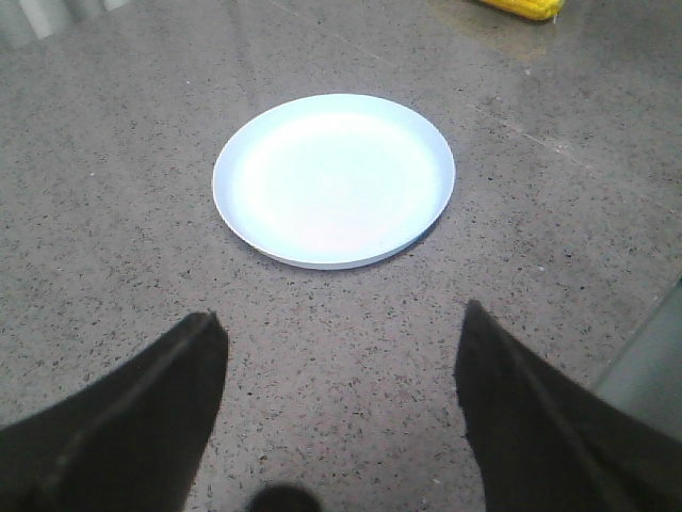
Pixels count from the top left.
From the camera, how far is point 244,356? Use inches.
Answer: around 12.7 inches
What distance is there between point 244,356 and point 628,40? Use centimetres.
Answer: around 47.1 centimetres
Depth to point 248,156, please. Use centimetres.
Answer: around 42.6 centimetres
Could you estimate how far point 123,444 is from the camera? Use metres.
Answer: around 0.077 metres
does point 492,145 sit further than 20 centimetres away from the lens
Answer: yes
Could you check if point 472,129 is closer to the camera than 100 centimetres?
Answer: yes
